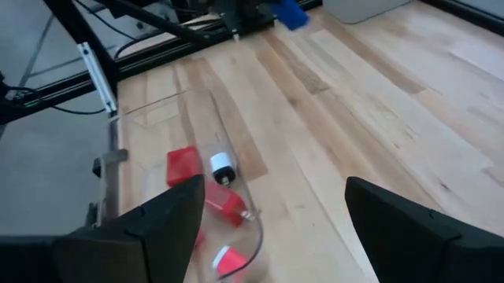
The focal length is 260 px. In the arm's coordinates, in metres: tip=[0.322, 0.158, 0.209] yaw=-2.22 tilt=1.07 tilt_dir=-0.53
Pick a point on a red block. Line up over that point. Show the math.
Red block: at (184, 166)
Where the gripper would land: below the image
Error right in the image ≈ -0.151 m
Error up in the image ≈ 0.158 m
Image right, in the arm's axes = (cos(yaw), sin(yaw)) = (cos(-2.22), sin(-2.22)) = (-0.605, -0.797)
Image up, in the arm's axes = (-sin(yaw), cos(yaw)) = (0.797, -0.605)
Move = error right · image right + error up · image up = -0.151 · (-0.605, -0.797) + 0.158 · (0.797, -0.605) = (0.217, 0.025) m
Goal = tip + move = (0.322, 0.158) + (0.217, 0.025) = (0.539, 0.183) m
Distance to move = √(0.217² + 0.025²) = 0.218 m
Lined up already (within 0.02 m)? 0.218 ≥ 0.02, so no
